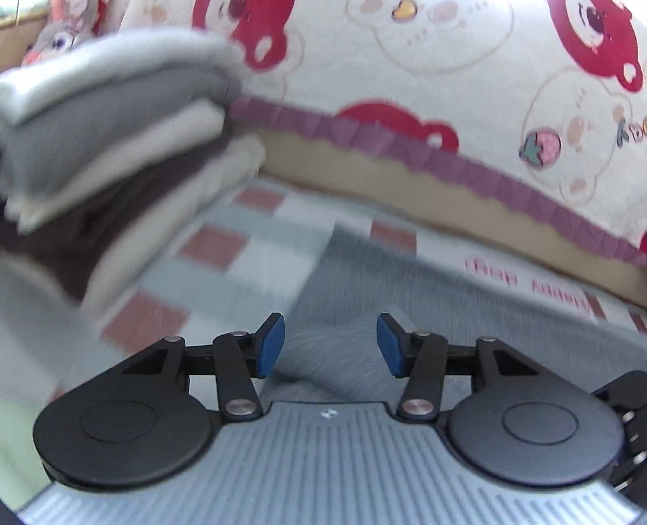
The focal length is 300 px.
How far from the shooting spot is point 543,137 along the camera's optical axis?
1.129ft

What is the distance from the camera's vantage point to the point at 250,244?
14.15 inches

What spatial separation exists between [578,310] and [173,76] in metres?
0.699

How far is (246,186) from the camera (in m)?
0.465

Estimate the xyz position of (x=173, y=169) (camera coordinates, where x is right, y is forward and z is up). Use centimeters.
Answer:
(-18.1, 31.2, 10.9)

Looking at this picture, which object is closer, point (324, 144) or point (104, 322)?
point (104, 322)

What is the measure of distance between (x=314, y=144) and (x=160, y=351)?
0.428 m

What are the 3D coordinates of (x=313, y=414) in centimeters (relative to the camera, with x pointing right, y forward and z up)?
(-0.3, 6.3, -3.5)

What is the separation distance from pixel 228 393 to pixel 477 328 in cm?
31.6

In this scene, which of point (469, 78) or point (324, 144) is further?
point (324, 144)

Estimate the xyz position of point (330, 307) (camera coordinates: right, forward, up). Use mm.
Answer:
(2, 300, -46)

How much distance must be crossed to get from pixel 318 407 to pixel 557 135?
496 millimetres

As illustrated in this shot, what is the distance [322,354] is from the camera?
256 mm

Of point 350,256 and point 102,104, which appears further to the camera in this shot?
point 350,256

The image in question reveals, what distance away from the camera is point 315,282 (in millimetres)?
324

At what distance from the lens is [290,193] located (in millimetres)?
473

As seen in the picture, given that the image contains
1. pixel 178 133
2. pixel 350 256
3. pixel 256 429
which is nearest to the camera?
pixel 256 429

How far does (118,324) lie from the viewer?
0.752 ft

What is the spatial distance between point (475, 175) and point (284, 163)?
1.012 ft

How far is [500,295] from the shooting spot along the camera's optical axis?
35.7 cm

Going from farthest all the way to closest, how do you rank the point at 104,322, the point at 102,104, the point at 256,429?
1. the point at 104,322
2. the point at 102,104
3. the point at 256,429

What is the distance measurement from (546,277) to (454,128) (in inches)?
12.30

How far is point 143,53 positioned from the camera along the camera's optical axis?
18.6cm
